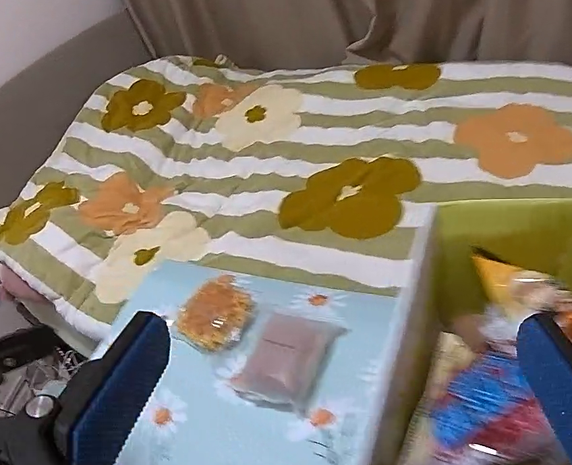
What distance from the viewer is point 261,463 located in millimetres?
331

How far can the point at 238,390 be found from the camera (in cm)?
39.3

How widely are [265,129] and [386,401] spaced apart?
0.99 meters

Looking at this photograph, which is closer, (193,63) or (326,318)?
(326,318)

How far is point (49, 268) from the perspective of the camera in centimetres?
87.2

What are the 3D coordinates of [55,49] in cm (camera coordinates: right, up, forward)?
(-89.1, 64.7, 125.8)

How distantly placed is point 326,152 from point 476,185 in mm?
373

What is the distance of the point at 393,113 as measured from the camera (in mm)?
1004

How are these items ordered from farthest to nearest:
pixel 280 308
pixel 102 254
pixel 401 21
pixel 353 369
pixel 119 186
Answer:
pixel 401 21
pixel 119 186
pixel 102 254
pixel 280 308
pixel 353 369

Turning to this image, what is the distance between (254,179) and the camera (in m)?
0.98

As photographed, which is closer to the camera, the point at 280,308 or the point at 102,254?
the point at 280,308

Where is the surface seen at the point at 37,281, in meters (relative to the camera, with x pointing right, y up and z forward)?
(-0.604, -0.130, 0.861)

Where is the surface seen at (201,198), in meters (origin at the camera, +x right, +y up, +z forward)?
(-0.206, 0.081, 0.984)

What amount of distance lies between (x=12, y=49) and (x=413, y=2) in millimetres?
1414

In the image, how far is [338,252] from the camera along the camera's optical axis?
2.414 ft

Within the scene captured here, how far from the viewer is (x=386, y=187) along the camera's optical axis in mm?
821

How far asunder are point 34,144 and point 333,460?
53.30 inches

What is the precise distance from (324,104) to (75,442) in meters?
1.14

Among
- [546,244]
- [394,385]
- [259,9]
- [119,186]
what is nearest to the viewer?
[394,385]

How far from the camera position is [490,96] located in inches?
35.92

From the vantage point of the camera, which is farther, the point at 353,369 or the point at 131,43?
the point at 131,43

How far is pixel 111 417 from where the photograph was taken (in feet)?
0.26

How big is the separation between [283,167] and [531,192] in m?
0.56
